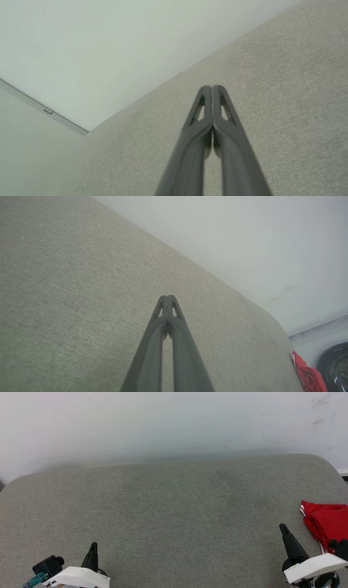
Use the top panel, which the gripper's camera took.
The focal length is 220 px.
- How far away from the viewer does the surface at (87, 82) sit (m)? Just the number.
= 0.942
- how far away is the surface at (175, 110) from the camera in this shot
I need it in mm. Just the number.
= 417
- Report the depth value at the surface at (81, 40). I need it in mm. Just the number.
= 797
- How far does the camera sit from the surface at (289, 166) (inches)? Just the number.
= 7.9
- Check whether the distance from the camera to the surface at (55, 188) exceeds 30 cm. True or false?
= true
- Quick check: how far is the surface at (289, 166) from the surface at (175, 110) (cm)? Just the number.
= 24.6
